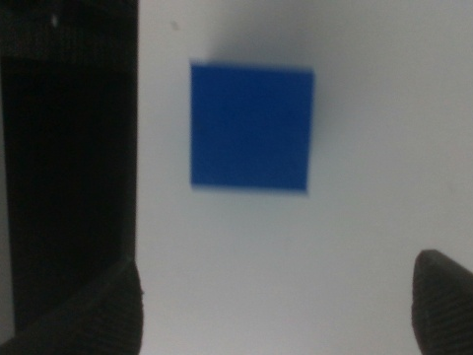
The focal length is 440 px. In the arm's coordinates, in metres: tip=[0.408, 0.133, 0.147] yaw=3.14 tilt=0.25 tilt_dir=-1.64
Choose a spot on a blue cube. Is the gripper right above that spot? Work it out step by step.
Blue cube: pixel (251, 102)
Where the gripper would land: (273, 201)
Offset right in the image: about -0.007 m
Offset up in the image: about 0.052 m
Image right, in the arm's axes = (cos(yaw), sin(yaw)) = (cos(3.14), sin(3.14)) = (-1.000, 0.002)
Image up, in the arm's axes = (-sin(yaw), cos(yaw)) = (-0.002, -1.000)
Move = offset right * image right + offset up * image up = -0.007 * (-1.000, 0.002) + 0.052 * (-0.002, -1.000) = (0.007, -0.052) m
Goal = tip + move = (0.408, 0.133) + (0.007, -0.052) = (0.415, 0.081) m
Distance to move = sqrt(0.007^2 + (-0.052)^2) = 0.052 m
Lined up (within 0.02 m)? 0.052 >= 0.02, so no
